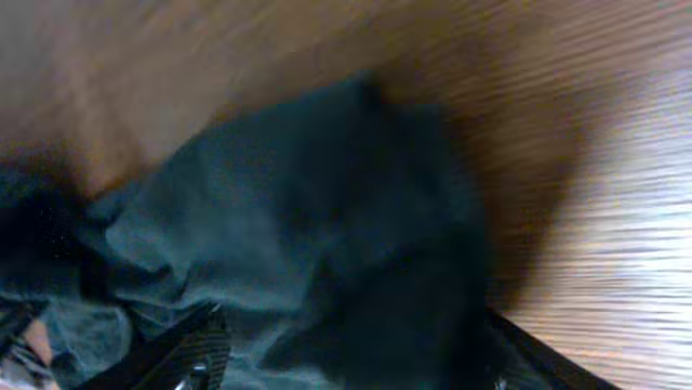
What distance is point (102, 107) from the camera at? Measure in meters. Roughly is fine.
0.13m from the camera.
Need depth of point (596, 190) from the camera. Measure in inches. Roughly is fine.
It's about 3in away.
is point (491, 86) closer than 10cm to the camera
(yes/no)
yes
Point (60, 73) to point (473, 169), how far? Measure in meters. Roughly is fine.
About 0.16m, straight-line.
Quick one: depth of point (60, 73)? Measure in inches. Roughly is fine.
Looks like 5in.
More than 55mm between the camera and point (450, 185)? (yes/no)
yes
